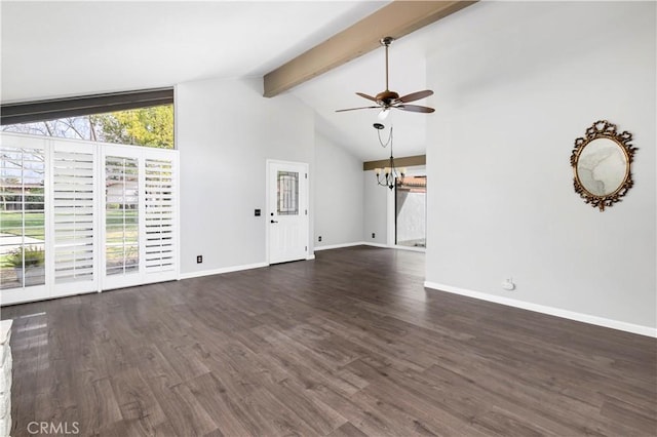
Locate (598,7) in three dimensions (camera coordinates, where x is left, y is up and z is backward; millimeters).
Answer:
(-2663, 2077, -3148)

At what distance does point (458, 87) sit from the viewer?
14.2ft

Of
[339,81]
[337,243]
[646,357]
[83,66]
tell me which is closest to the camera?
[646,357]

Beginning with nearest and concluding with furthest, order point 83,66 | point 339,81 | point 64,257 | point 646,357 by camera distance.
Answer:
point 646,357 < point 83,66 < point 64,257 < point 339,81

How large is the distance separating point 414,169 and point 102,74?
6792 millimetres

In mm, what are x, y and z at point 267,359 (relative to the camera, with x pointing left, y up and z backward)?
(484, -1119, -2535)

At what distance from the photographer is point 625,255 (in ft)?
10.3

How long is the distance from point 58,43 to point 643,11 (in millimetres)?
5255

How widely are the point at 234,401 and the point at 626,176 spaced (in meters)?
3.97

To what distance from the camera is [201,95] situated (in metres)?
5.32

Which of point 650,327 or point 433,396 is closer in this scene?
point 433,396

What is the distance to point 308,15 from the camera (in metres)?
3.70

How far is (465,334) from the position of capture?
303 cm

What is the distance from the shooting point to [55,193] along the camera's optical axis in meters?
4.00

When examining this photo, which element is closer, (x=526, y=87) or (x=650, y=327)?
(x=650, y=327)

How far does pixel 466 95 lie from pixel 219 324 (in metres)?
4.14

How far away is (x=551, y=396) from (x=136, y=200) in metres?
5.13

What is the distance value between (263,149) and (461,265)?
4.08 m

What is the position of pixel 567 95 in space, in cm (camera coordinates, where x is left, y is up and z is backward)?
(-257, 132, -345)

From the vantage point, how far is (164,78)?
4.58 metres

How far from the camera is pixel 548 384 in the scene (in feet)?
7.23

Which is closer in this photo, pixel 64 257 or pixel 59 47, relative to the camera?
pixel 59 47

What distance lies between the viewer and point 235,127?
5.77 metres
